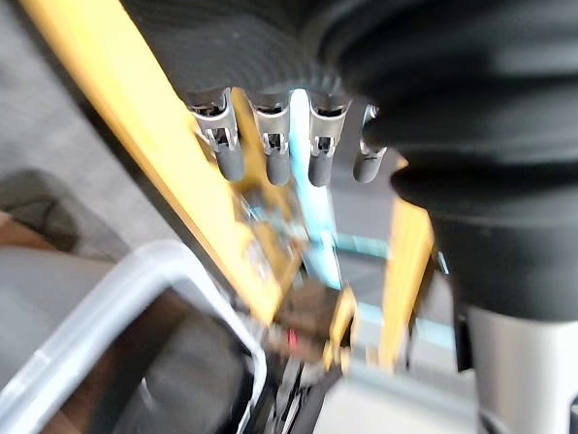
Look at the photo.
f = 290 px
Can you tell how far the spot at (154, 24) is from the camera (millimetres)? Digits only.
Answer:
72
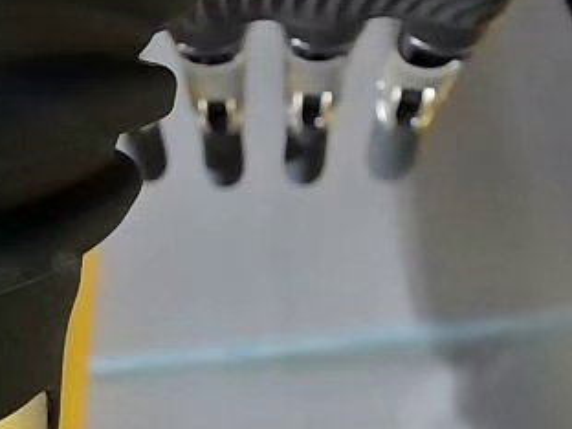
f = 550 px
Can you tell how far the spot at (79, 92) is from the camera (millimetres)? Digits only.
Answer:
61
